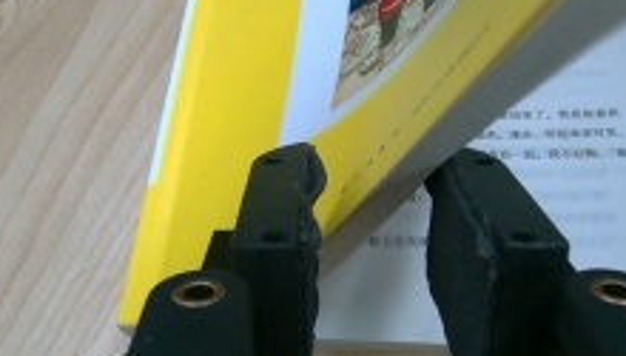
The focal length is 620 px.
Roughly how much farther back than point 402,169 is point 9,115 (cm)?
10.2 cm

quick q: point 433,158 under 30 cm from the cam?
yes

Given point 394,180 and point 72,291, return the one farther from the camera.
point 72,291

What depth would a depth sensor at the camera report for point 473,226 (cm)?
8.4 cm

